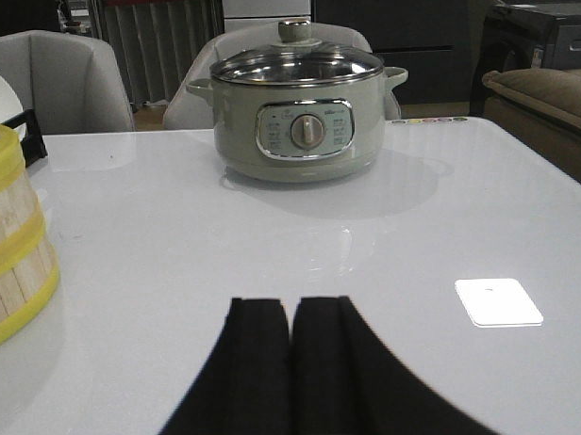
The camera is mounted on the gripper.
**Question:** Looking at this photo, what's the depth of the spot at pixel (411, 381)?
A) 12.3cm
B) 8.5cm
**Answer:** B

**Question:** Estimate the distance between the camera and the spot at pixel (394, 104).
A) 24.2cm
B) 88.8cm
C) 46.4cm
**Answer:** B

**Question:** Calculate the distance from the spot at pixel (394, 104) to the spot at pixel (313, 194).
A) 38.6cm
B) 20.3cm
C) 10.7cm
**Answer:** A

**Question:** How far off is the spot at pixel (313, 194) from whoever took this picture?
A) 88.9cm
B) 198.4cm
C) 59.5cm
D) 132.8cm
**Answer:** C

**Question:** Is the gap between the camera and the spot at pixel (574, 140) smaller than 270cm?
A) Yes
B) No
**Answer:** A

**Question:** The spot at pixel (508, 387) closer than 14cm to the lens?
A) No
B) Yes
**Answer:** A

